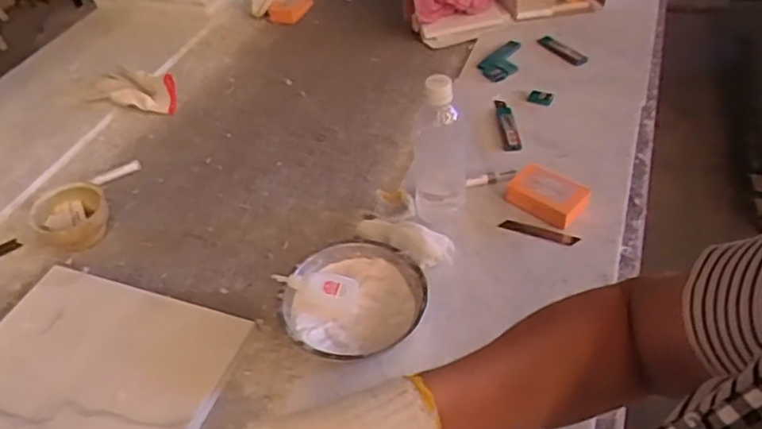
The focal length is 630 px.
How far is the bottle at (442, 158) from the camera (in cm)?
81.3
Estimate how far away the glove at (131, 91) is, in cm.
112.8
